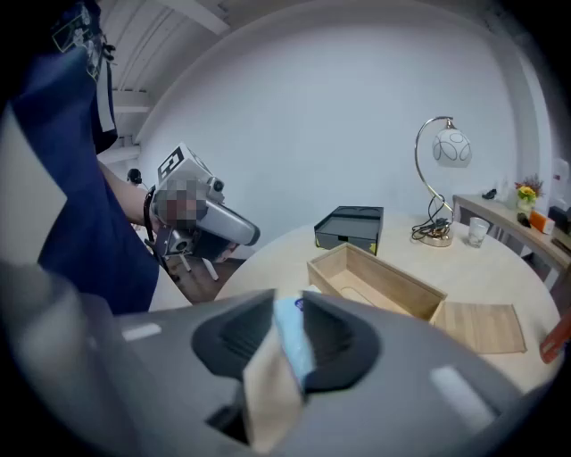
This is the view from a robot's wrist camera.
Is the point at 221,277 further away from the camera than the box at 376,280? yes
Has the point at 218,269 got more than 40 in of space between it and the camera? yes
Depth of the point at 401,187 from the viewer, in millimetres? 830 mm from the camera.
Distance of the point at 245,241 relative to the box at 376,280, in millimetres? Straight line: 282 mm.
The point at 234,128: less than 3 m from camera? yes
